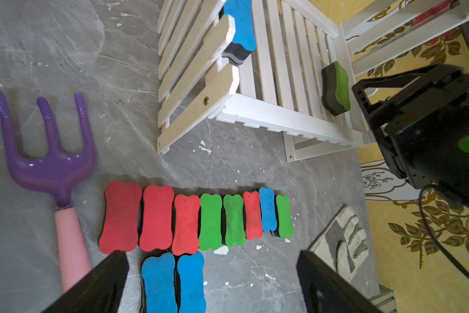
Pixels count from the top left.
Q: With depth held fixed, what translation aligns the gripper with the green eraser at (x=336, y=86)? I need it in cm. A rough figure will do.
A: right by 18 centimetres, up by 6 centimetres
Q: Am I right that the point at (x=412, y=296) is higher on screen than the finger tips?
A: no
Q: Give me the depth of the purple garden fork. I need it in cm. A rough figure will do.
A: 19 centimetres
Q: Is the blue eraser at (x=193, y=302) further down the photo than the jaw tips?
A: yes
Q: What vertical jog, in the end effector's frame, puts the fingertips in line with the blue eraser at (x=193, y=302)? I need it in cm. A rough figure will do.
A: down by 16 centimetres
